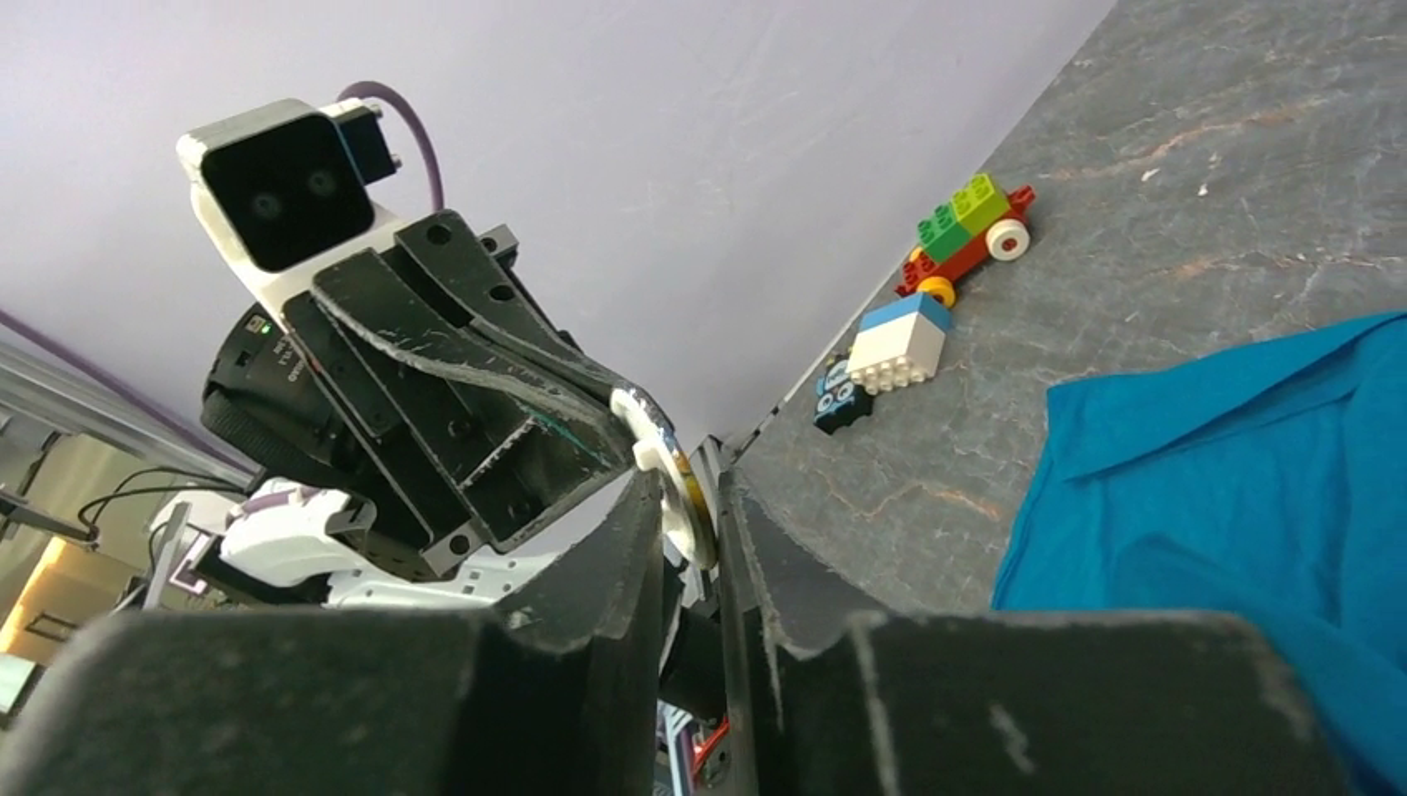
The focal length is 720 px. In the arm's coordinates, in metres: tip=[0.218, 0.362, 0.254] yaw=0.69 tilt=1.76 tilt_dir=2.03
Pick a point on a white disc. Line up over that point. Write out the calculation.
White disc: pixel (669, 468)
Spot straight below the gripper: (692, 480)
Offset right in the image ~ 0.001 m
Offset up in the image ~ -0.001 m
Image right, in the arm's axes = (cos(yaw), sin(yaw)) = (cos(0.69), sin(0.69)) = (0.771, 0.637)
Image up, in the arm's axes = (-sin(yaw), cos(yaw)) = (-0.637, 0.771)
Move = offset right * image right + offset up * image up = 0.001 * (0.771, 0.637) + (-0.001) * (-0.637, 0.771) = (0.001, 0.000) m
Goal = tip + move = (0.218, 0.362) + (0.001, 0.000) = (0.219, 0.362) m
Length of the move = sqrt(0.001**2 + 0.000**2) = 0.001 m
Lined up to begin with (within 0.02 m)? 0.001 < 0.02, so yes
